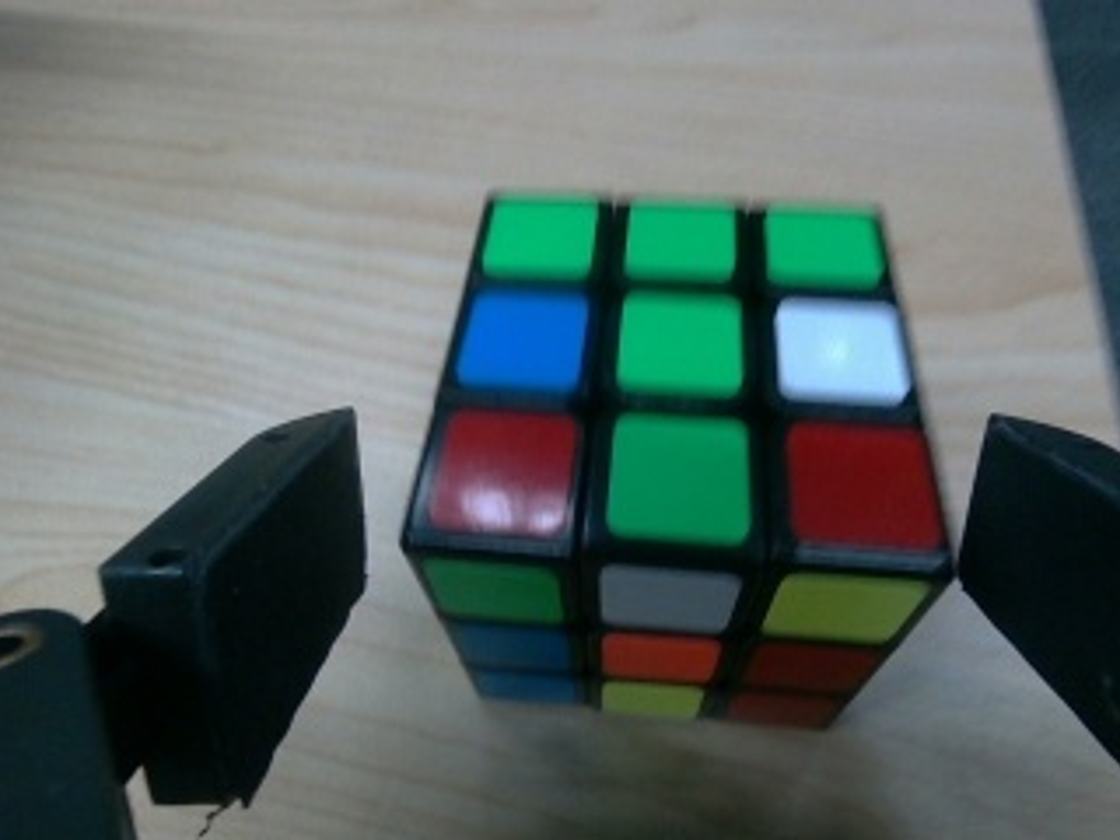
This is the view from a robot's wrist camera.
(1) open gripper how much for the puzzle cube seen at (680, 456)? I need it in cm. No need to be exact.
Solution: Approximately 5 cm.
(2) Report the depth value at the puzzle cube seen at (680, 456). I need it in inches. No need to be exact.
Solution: 3 in from the camera.
